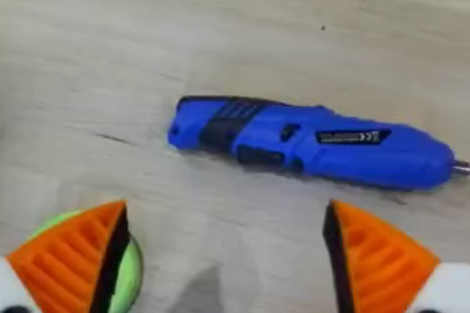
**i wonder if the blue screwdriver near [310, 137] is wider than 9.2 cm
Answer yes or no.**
no

